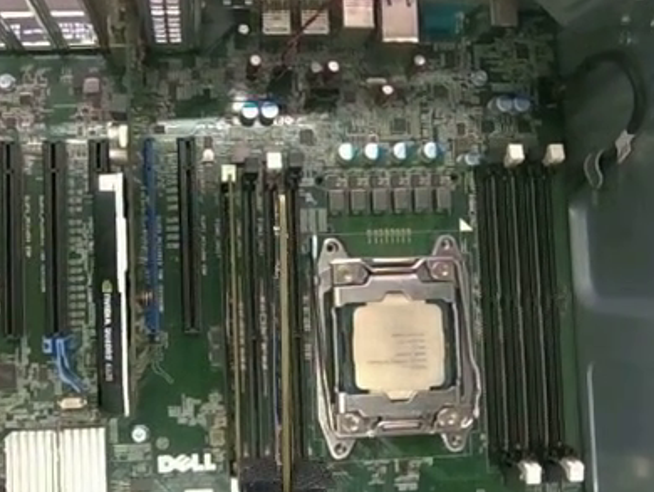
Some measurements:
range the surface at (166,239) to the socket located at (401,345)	4.7 inches
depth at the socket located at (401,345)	12.5 inches
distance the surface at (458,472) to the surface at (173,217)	7.2 inches
